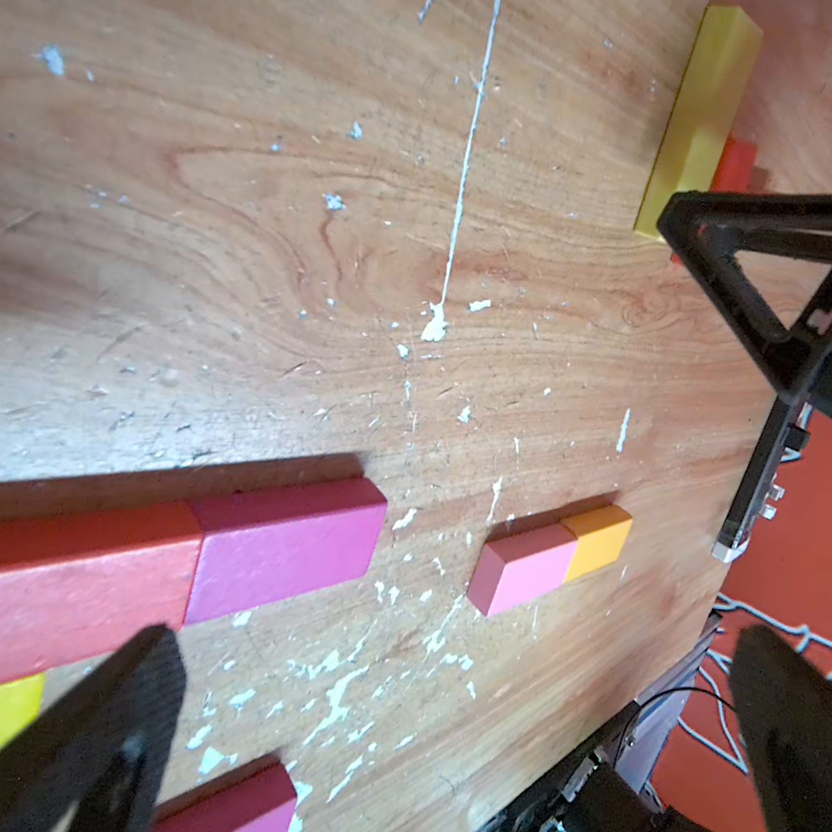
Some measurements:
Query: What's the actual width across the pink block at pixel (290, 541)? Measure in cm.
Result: 3.2 cm
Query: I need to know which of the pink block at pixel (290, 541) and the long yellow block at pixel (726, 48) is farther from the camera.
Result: The long yellow block
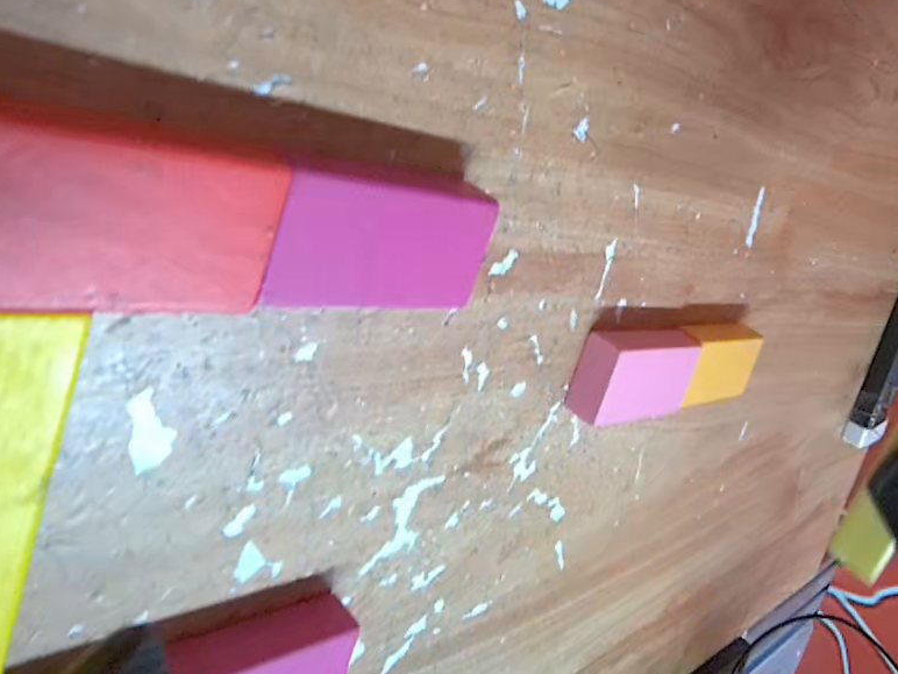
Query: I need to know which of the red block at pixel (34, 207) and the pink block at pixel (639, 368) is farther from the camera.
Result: The pink block
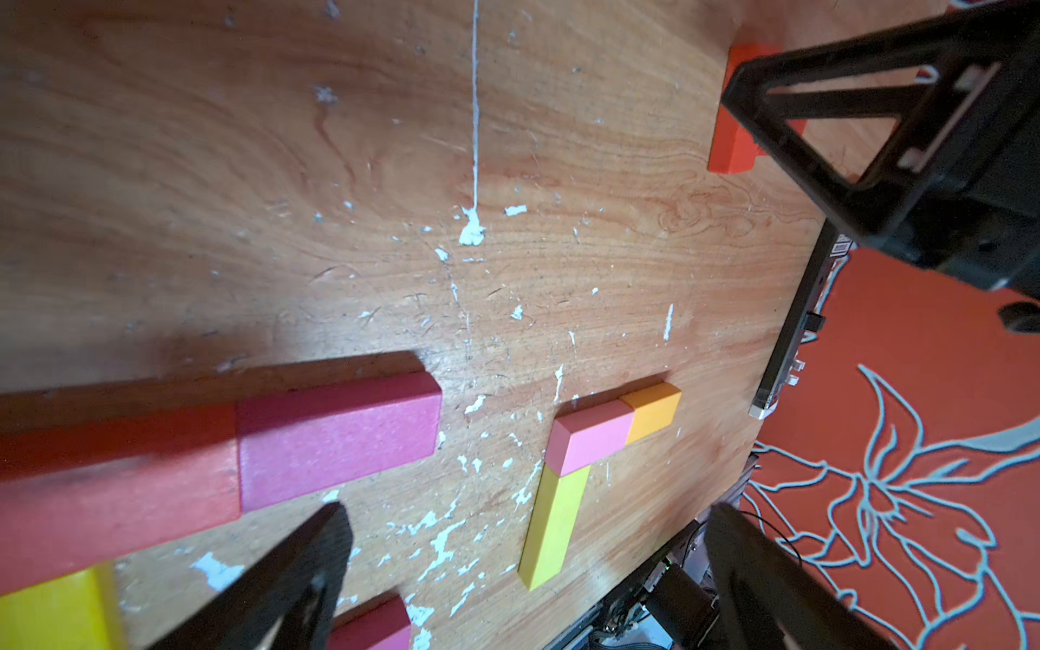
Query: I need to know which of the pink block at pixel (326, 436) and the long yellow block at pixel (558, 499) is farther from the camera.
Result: The long yellow block
